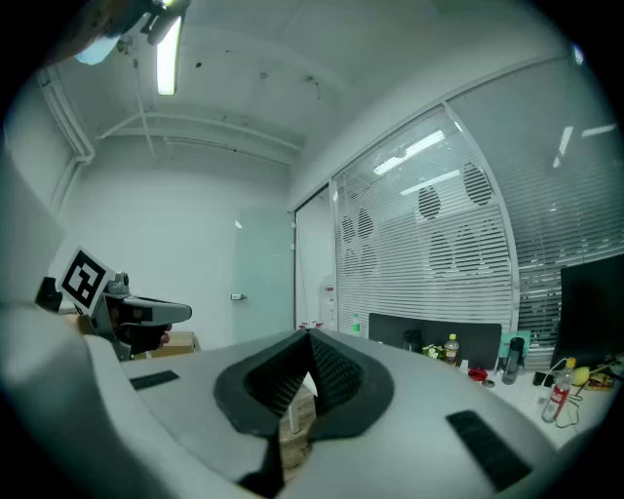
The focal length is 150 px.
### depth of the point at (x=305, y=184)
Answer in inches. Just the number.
76.7

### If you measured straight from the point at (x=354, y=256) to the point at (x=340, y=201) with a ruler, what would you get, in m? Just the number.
0.596

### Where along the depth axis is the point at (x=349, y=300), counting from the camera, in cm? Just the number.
120.6

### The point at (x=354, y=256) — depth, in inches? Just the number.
48.7

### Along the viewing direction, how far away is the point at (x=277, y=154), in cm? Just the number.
224.4

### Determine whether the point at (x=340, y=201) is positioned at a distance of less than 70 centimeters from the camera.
No

